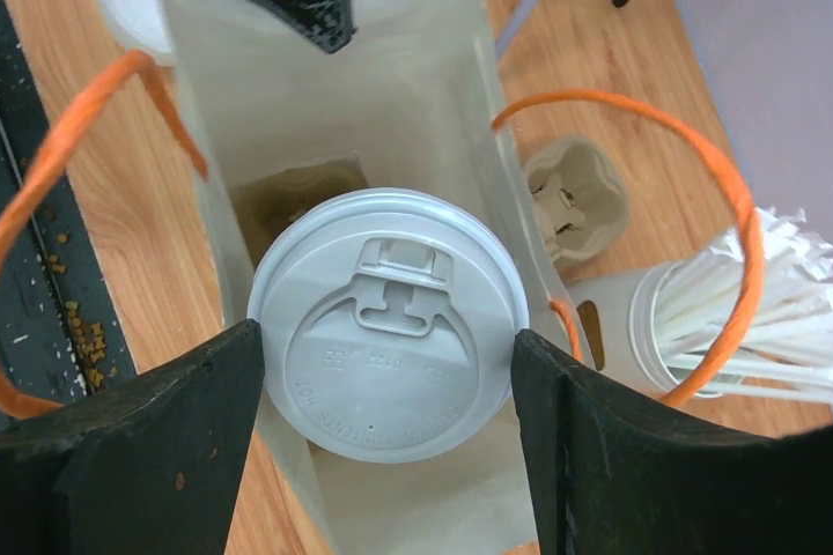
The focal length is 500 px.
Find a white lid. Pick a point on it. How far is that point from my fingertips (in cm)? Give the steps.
Where the fingertips would meet: pixel (386, 334), depth ~ 14.9 cm
White lid: pixel (389, 305), depth ~ 14.1 cm
Ahead = object depth - fingertip depth = 14.1 - 14.9 = -0.8 cm
Right of the fingertips ~ 0.1 cm
Down from the fingertips ~ -0.9 cm
Distance = sqrt(ahead**2 + right**2 + down**2) = sqrt((-0.8)**2 + 0.1**2 + (-0.9)**2) = 1.2 cm
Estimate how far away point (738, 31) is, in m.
0.576
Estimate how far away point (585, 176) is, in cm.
46.6
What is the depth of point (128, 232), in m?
0.387
